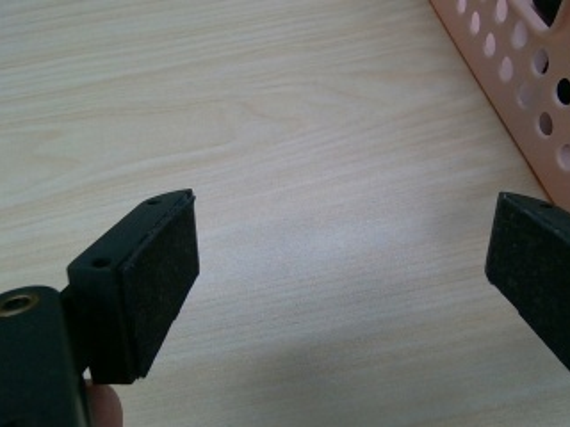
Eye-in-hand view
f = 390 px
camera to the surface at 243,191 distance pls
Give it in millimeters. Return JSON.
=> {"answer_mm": 169}
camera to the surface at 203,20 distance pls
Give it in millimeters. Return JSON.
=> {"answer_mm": 232}
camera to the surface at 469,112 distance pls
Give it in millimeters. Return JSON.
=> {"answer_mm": 172}
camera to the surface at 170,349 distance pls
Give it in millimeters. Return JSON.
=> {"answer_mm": 141}
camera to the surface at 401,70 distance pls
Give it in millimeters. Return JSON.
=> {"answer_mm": 191}
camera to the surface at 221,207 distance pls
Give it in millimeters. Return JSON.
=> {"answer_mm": 167}
